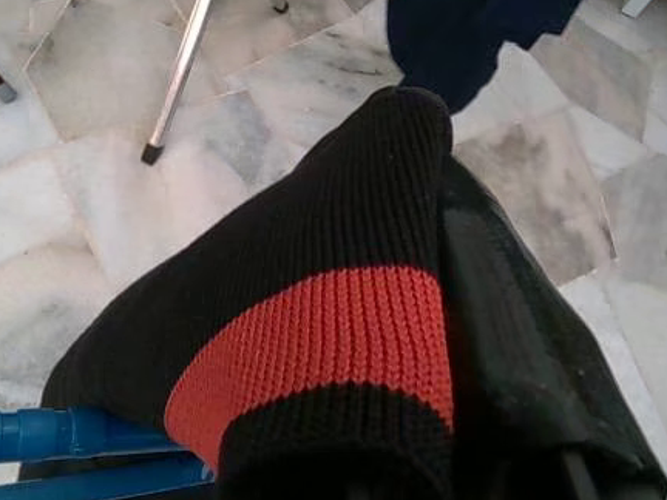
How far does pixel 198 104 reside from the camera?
107.5 centimetres

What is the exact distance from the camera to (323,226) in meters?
0.069

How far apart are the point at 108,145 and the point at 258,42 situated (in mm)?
367

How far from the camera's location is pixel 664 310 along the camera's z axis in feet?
3.709

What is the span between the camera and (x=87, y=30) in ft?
3.560

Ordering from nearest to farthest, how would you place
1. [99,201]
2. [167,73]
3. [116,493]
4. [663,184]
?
[116,493]
[99,201]
[167,73]
[663,184]

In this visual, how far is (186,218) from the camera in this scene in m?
0.973

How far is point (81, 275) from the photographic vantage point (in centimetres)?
89.2

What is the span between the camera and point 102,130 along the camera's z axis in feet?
3.293

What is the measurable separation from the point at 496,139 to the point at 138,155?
664mm

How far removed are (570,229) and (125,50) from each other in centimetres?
86.1

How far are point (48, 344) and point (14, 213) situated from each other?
213 millimetres

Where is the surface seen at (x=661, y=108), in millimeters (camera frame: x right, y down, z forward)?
(697, -303, 1370)

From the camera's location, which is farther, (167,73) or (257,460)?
(167,73)

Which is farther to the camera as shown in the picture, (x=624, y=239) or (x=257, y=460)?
(x=624, y=239)

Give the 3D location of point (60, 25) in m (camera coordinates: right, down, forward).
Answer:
(-0.490, -0.403, 1.075)

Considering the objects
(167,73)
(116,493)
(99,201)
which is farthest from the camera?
(167,73)

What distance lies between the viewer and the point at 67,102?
3.309 feet

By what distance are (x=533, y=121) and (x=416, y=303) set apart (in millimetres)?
1282

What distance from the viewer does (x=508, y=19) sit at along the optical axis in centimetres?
69.2

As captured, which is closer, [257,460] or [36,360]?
[257,460]

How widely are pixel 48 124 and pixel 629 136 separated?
1.111 metres

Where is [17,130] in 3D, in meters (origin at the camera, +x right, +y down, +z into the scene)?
(-0.506, -0.191, 0.964)
